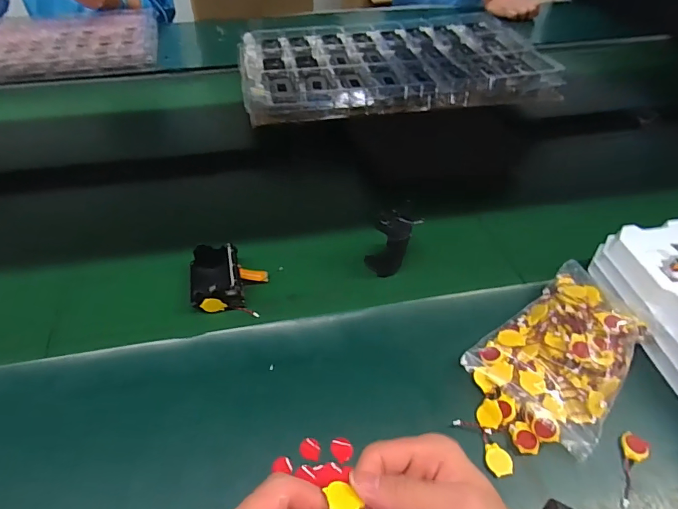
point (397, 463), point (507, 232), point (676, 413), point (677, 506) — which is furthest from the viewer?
point (507, 232)

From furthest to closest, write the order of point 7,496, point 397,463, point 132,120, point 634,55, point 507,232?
point 634,55 → point 132,120 → point 507,232 → point 7,496 → point 397,463

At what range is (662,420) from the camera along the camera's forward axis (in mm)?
387

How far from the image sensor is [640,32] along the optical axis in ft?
4.020

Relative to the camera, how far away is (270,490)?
21.8 cm

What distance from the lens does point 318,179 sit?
2.054ft

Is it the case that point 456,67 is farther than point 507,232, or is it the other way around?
point 456,67

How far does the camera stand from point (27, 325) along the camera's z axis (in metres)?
0.412

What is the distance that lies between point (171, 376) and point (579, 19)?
148.0 cm

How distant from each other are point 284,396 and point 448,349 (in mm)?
156

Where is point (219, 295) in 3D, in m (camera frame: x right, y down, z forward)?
(-0.119, 0.041, 0.414)

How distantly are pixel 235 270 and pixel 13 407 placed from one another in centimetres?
22.2

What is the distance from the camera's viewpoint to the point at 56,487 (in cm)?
31.0

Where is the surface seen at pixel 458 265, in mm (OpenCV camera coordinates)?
(140, 13, 512)

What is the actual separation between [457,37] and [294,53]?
1.034ft

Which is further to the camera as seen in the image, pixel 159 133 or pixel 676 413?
pixel 159 133

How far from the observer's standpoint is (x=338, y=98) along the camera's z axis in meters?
0.657

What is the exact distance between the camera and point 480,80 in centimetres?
69.1

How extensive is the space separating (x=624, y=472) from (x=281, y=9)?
3.798 ft

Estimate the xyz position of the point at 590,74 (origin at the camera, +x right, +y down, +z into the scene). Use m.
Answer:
(0.716, -0.515, 1.282)

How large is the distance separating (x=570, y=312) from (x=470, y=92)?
1.365ft

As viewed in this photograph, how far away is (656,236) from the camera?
45.9 centimetres

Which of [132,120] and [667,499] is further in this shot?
[132,120]
